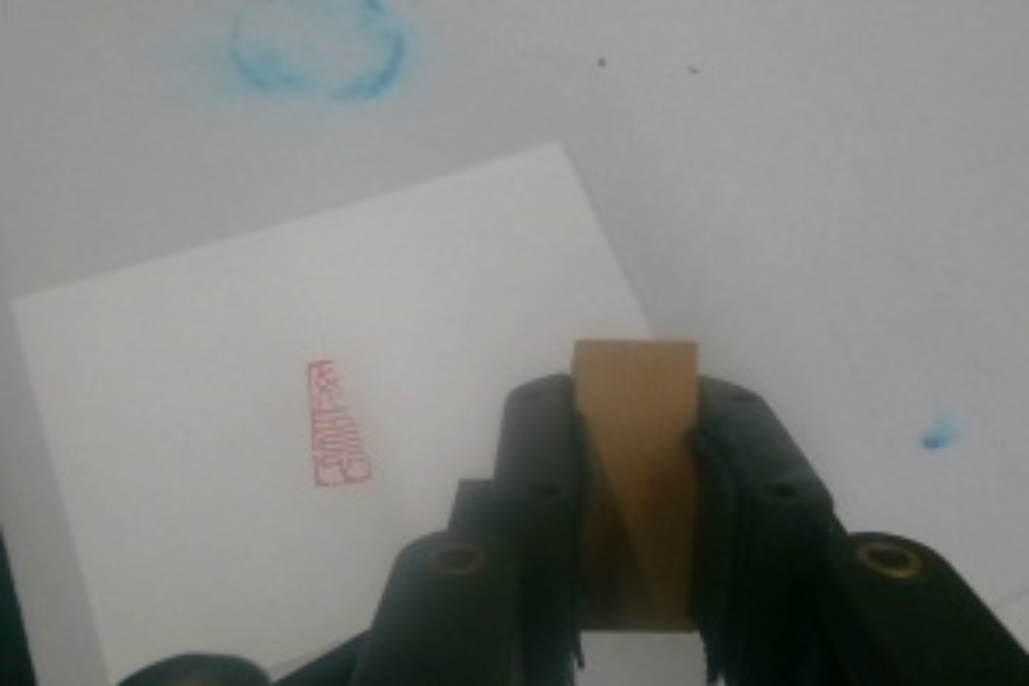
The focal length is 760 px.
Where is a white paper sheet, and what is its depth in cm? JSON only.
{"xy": [225, 509], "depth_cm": 17.7}
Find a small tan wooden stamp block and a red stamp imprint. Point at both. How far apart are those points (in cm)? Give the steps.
Small tan wooden stamp block: pixel (631, 474), depth: about 9.5 cm
Red stamp imprint: pixel (337, 421), depth: about 18.7 cm
Difference in the image plane: about 6.4 cm
Depth difference = 18.7 - 9.5 = 9.2 cm
Distance = sqrt(difference in the image plane^2 + depth difference^2) = sqrt(6.4^2 + 9.2^2) = 11.2 cm
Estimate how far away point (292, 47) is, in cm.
21.7
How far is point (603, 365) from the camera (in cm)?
9.7
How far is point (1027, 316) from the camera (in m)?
0.23
